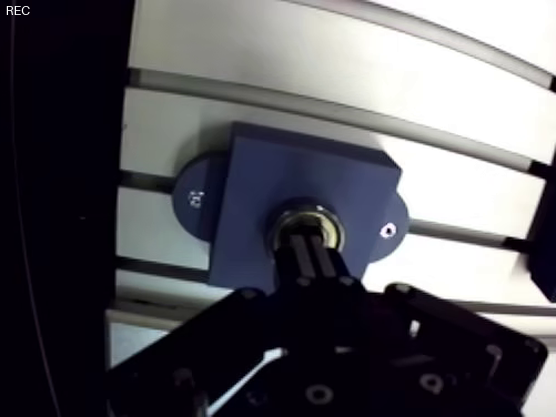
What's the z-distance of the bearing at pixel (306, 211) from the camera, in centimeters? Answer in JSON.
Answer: {"answer_cm": 18.0}
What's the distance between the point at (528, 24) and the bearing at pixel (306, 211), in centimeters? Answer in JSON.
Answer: {"answer_cm": 15.4}
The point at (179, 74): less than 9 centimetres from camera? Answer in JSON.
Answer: {"answer": false}
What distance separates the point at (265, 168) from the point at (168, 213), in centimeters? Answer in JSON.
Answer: {"answer_cm": 6.2}
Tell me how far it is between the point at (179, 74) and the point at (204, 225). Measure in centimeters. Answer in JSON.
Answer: {"answer_cm": 7.2}
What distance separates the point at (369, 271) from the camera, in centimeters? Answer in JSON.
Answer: {"answer_cm": 23.5}
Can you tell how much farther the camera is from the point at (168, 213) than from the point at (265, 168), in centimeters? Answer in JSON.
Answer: {"answer_cm": 3.2}
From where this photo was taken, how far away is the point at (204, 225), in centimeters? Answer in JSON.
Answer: {"answer_cm": 19.9}
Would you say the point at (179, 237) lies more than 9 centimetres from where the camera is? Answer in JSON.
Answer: {"answer": true}
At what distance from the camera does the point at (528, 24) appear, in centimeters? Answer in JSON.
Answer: {"answer_cm": 17.9}
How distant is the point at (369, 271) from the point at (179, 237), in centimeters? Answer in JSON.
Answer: {"answer_cm": 10.6}
